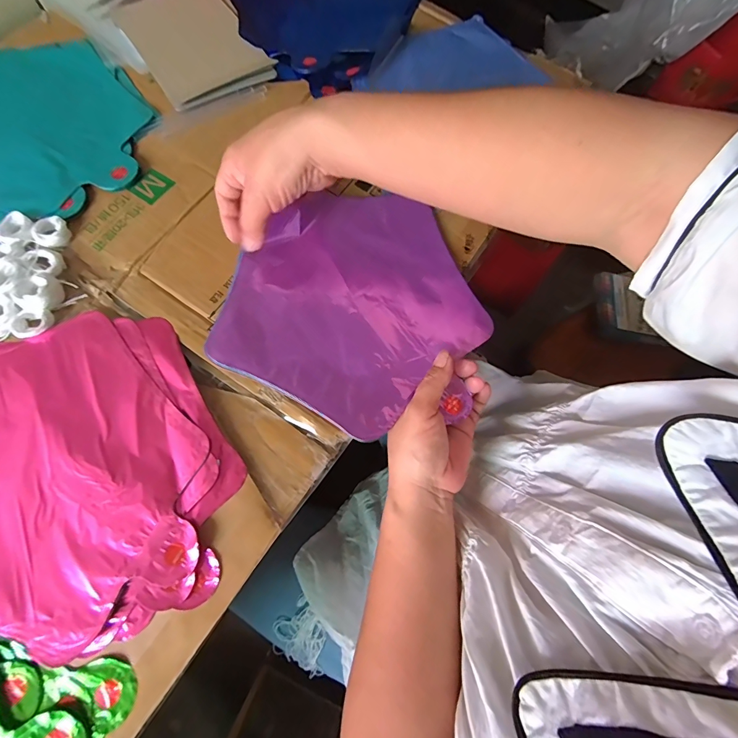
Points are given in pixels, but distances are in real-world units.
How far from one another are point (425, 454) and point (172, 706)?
904 mm

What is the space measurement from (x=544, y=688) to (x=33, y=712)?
315mm

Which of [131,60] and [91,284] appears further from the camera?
[131,60]

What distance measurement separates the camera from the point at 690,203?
7.31 inches

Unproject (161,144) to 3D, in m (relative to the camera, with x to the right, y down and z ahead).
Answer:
(-0.210, -0.227, 0.386)

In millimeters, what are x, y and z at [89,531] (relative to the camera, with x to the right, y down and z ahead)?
(-203, 118, 276)

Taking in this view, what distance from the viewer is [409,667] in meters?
0.241

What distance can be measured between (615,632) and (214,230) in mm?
406

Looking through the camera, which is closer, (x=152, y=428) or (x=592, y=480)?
(x=592, y=480)

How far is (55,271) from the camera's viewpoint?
1.100ft

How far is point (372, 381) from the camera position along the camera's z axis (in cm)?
32.4

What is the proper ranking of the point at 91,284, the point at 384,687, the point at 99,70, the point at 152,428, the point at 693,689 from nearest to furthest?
the point at 693,689
the point at 384,687
the point at 152,428
the point at 91,284
the point at 99,70

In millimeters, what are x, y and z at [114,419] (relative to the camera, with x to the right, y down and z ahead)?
(-201, 40, 301)

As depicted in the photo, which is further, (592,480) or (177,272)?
(177,272)

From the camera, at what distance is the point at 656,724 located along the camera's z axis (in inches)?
5.64

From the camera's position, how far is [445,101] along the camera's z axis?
223 mm

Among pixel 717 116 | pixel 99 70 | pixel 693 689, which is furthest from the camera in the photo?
pixel 99 70

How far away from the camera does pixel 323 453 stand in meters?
0.312

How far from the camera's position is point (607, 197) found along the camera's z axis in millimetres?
210

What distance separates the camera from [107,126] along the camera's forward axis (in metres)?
0.388

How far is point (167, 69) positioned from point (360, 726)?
1.996ft

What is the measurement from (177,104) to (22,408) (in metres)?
0.331

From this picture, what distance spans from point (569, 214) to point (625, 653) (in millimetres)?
227
